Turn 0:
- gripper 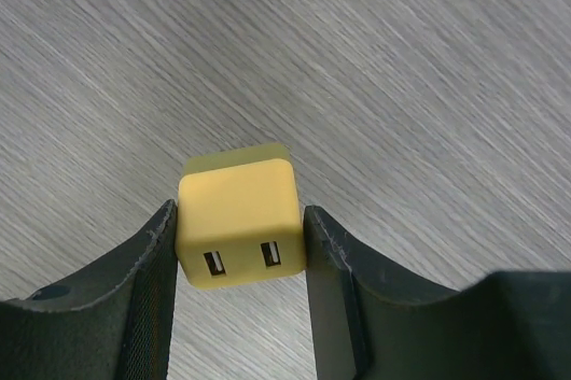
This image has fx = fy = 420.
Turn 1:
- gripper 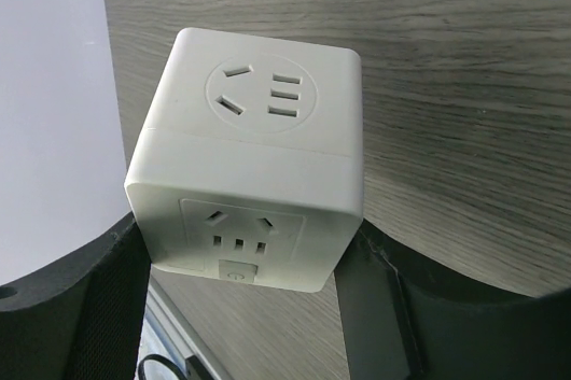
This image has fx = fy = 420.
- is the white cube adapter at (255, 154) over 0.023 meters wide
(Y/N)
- Y
